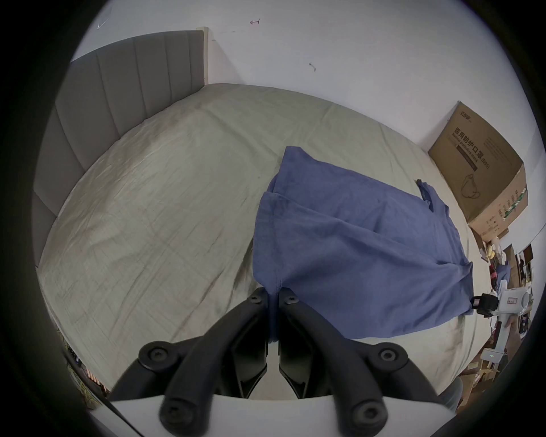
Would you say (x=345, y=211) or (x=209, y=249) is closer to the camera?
(x=209, y=249)

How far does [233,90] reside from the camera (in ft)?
1.930

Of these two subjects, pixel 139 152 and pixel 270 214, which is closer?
pixel 270 214

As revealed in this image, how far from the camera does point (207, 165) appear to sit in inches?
10.92

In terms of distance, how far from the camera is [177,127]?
0.351 m

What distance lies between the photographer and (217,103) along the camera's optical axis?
1.530 ft

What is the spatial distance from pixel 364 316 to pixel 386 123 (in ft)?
3.384

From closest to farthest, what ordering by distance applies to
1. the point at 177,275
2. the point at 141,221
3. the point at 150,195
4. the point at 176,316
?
the point at 176,316 → the point at 177,275 → the point at 141,221 → the point at 150,195

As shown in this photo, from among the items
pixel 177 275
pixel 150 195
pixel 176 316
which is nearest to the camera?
pixel 176 316

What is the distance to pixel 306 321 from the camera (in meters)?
0.068

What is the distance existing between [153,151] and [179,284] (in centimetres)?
31.4

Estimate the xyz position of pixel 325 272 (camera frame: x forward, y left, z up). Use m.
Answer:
(0.189, -0.066, -0.068)

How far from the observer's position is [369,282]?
190 mm

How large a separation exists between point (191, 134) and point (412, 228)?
556 mm

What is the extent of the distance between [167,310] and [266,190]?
22.5 centimetres

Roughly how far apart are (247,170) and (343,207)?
7.21 inches

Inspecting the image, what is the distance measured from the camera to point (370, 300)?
17.7 cm

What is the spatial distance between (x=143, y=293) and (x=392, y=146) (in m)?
0.841

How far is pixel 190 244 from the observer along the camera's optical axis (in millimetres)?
196

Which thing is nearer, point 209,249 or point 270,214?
point 209,249

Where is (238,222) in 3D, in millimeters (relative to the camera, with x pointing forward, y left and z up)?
(223, 49, -5)

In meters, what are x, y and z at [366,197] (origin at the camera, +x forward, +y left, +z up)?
(0.285, -0.184, 0.042)

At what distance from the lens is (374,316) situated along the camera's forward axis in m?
0.165
